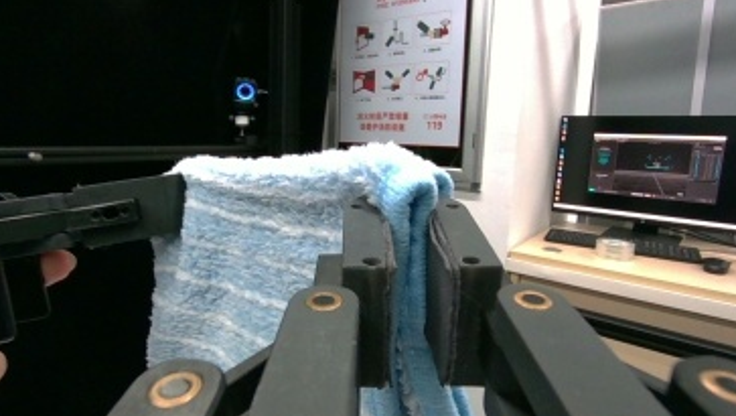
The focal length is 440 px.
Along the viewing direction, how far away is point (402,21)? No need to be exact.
1.5 m
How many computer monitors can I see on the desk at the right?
There is one computer monitor on the desk.
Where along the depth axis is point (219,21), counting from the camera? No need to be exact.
1.4 m
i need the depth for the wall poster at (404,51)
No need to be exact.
1.5 m
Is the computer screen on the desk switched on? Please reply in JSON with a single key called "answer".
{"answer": "yes"}
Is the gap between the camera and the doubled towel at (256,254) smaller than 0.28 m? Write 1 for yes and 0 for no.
1
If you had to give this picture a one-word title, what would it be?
Grip
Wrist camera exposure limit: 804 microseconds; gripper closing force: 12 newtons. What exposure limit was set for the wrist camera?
The wrist camera's exposure limit is 804 microseconds.
